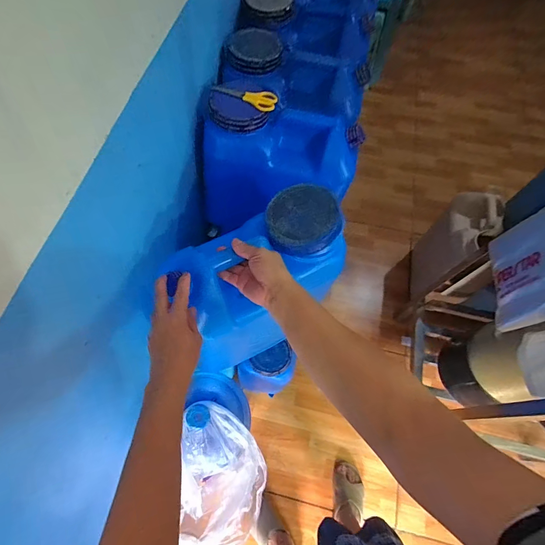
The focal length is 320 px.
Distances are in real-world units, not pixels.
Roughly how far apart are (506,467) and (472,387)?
3.062ft

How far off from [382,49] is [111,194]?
85.13 inches

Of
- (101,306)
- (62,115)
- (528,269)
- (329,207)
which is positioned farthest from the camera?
(528,269)

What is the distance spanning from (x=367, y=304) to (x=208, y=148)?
3.606 ft

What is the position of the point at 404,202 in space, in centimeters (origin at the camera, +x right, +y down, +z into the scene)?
(66.7, -34.9, 182.9)

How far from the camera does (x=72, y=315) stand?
369 millimetres

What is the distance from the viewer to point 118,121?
1.292 ft

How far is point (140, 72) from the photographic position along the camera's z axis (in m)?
0.426

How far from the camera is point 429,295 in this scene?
1.353 metres

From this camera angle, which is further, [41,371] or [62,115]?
[41,371]

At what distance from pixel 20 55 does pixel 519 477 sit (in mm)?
512

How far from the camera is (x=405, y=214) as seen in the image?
5.994 ft

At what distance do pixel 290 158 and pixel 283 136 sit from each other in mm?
46

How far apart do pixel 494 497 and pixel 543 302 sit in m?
0.545

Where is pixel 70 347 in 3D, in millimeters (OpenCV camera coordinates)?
(-266, 99, 382)

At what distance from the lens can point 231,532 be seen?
0.710m

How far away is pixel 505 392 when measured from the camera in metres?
0.963

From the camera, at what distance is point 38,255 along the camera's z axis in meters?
0.292

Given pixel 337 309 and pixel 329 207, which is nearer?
pixel 329 207

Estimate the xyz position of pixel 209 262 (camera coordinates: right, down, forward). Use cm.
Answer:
(-9.7, -1.2, 47.1)

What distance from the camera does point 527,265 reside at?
73.0 cm

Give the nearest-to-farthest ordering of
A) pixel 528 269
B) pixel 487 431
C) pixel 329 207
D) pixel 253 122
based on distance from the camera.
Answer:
pixel 329 207 < pixel 253 122 < pixel 528 269 < pixel 487 431

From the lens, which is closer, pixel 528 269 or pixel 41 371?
pixel 41 371
